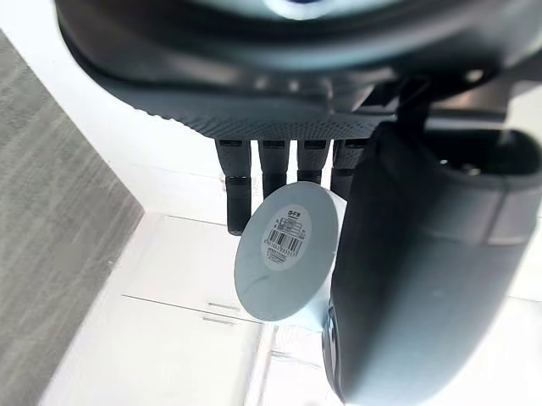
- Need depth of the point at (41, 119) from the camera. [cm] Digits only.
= 75.7
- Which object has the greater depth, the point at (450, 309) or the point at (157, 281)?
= point at (157, 281)
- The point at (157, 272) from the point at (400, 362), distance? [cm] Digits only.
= 118.5
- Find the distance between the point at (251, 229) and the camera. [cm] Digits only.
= 12.5
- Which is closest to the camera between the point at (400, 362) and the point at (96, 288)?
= point at (400, 362)
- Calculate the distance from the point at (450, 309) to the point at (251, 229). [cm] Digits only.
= 9.2
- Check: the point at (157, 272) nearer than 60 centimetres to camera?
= No.
